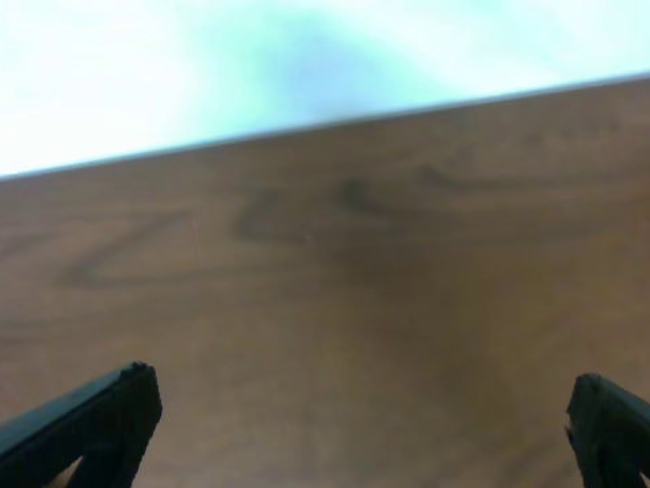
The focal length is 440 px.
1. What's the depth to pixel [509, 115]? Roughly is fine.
411 mm
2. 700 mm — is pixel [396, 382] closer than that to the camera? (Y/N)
Y
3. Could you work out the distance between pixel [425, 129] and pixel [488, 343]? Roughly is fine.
202 mm
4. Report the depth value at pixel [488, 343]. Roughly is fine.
327 mm
